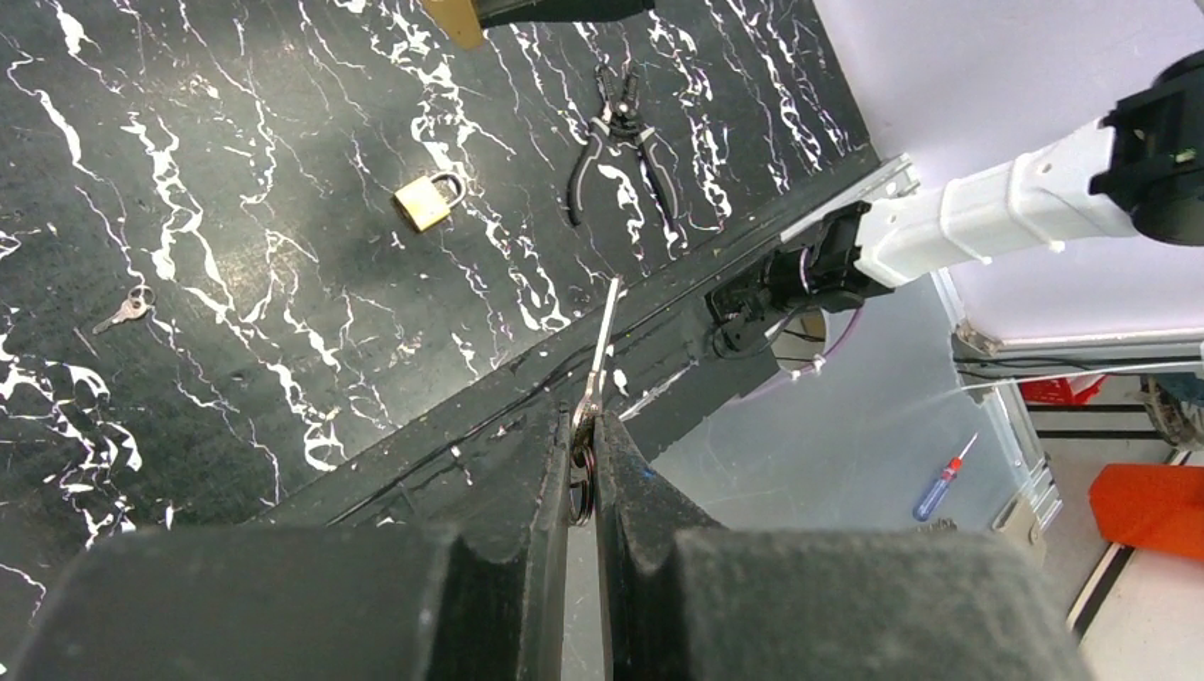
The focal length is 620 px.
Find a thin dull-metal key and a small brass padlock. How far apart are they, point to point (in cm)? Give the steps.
Thin dull-metal key: at (139, 301), depth ≈ 41.1 cm
Small brass padlock: at (423, 206), depth ≈ 49.9 cm
Difference across the image ≈ 18.9 cm
Depth difference = 49.9 - 41.1 = 8.8 cm
Distance = √(difference across the image² + depth difference²) = √(18.9² + 8.8²) = 20.8 cm
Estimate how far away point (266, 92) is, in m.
0.458
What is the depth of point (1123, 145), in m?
0.360
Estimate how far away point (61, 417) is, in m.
0.391
